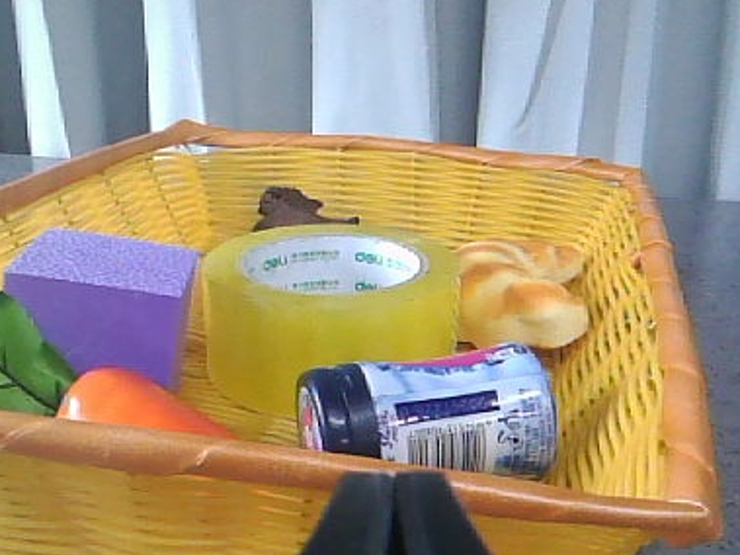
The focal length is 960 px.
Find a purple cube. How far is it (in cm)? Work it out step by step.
Pixel: (102, 299)
Endpoints: (4, 287), (187, 318)
Apparent size = √((187 - 4)² + (318 - 287)²) = 186 px
Actual size ≈ 6.0 cm
Depth = focal length × actual size / apparent size = 960 × 6.0 / 186 = 31.0 cm
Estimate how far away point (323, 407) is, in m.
0.298
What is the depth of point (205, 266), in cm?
40.9
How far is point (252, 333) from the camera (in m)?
0.381
